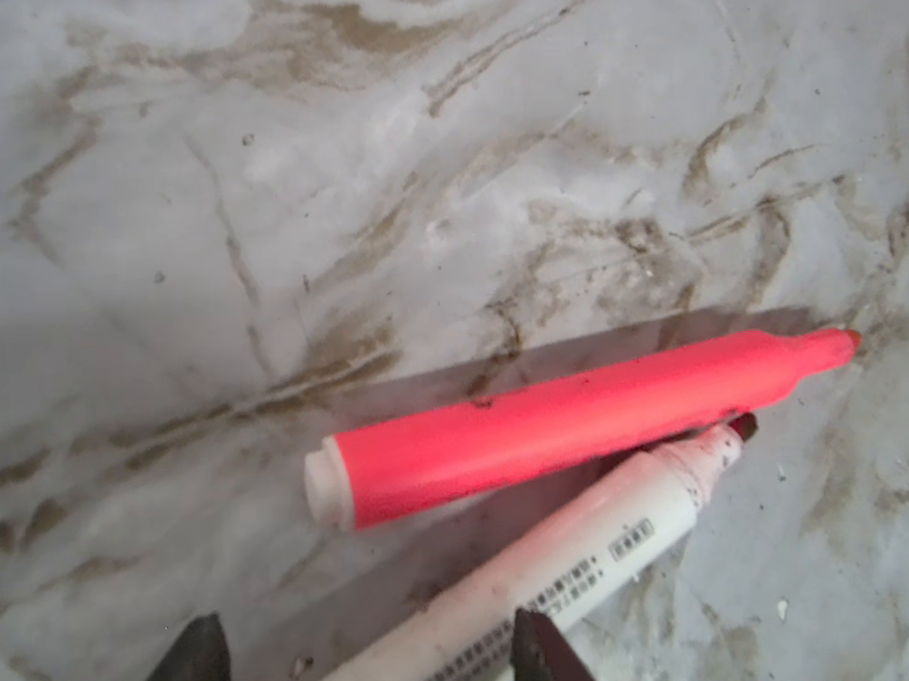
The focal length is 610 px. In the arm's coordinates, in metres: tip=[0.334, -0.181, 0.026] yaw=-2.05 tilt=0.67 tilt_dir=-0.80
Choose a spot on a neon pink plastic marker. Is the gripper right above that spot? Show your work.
Neon pink plastic marker: pixel (400, 467)
Spot straight below the gripper: (369, 662)
Gap right in the image ≈ 0.005 m
Gap up in the image ≈ 0.026 m
Image right, in the arm's axes = (cos(yaw), sin(yaw)) = (cos(-2.05), sin(-2.05)) = (-0.461, -0.887)
Image up, in the arm's axes = (-sin(yaw), cos(yaw)) = (0.887, -0.461)
Move = gap right · image right + gap up · image up = 0.005 · (-0.461, -0.887) + 0.026 · (0.887, -0.461) = (0.021, -0.016) m
New position = tip + move = (0.334, -0.181) + (0.021, -0.016) = (0.355, -0.197) m
Distance to move = √(0.021² + (-0.016)²) = 0.026 m
Lined up (within 0.02 m)? 0.026 ≥ 0.02, so no
